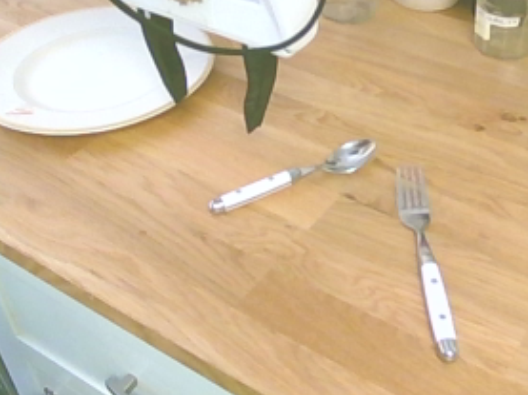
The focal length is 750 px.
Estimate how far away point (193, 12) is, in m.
0.587
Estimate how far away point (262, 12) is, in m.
0.547
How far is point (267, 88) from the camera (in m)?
0.625
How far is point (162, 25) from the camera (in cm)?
63.0
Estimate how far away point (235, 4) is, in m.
0.557
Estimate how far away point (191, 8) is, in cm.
58.5
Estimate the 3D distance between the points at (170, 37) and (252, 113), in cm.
9.8
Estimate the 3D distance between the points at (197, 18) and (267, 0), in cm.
8.0
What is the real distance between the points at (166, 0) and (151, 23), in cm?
4.5
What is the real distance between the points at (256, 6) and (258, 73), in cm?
6.6
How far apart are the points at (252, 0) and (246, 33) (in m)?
0.030
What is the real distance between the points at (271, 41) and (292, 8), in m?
0.035
